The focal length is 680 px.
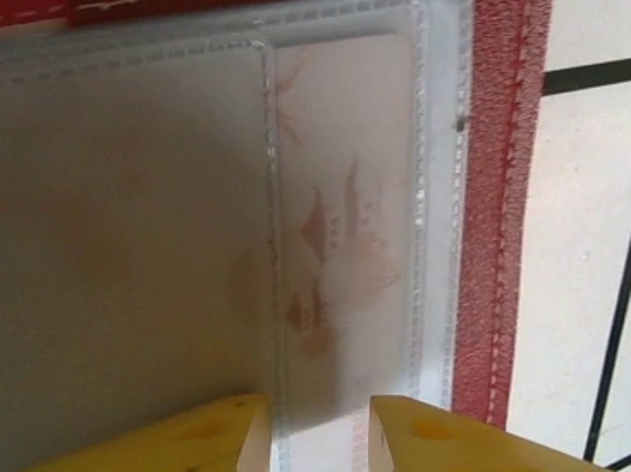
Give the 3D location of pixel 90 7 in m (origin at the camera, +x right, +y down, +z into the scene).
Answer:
(-0.023, -0.023, 0.066)

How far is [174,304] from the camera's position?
3.15 inches

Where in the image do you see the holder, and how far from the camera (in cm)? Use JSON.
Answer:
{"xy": [523, 107], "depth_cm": 9.5}

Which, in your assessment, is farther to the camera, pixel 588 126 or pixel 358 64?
pixel 588 126

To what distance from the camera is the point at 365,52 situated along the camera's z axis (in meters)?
0.080

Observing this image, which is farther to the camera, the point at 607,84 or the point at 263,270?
the point at 607,84

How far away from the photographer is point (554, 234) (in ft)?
0.394

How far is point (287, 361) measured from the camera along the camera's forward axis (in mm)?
92

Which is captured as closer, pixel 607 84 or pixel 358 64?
pixel 358 64

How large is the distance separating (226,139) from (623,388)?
11.9cm

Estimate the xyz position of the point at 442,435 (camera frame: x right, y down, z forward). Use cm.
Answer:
(1.5, 2.3, 8.0)

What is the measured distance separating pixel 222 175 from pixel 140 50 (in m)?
0.017

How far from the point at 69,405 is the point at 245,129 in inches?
1.50

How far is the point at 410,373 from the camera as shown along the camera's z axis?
0.343 feet

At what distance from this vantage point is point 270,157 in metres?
0.079

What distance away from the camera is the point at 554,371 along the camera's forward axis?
5.44 inches

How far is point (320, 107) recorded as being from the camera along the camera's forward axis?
3.17 inches

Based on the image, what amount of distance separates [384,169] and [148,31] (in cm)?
3.4
